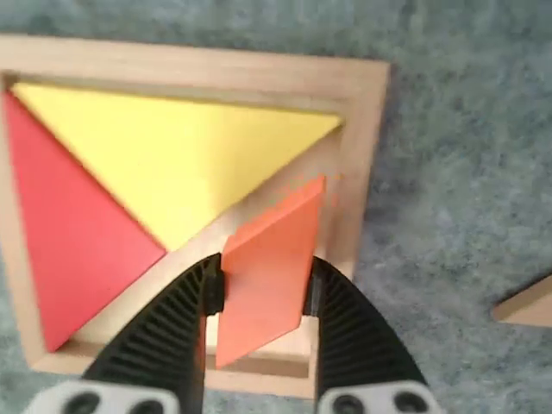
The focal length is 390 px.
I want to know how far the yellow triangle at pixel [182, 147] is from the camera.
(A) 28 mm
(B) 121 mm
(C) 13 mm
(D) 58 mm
B
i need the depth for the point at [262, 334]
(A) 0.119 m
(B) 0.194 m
A
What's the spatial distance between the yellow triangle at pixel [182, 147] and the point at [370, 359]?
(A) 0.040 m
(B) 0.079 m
B
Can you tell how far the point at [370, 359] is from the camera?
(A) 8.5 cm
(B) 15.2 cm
A
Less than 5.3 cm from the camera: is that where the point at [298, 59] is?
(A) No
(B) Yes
A
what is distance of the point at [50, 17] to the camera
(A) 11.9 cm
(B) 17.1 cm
A
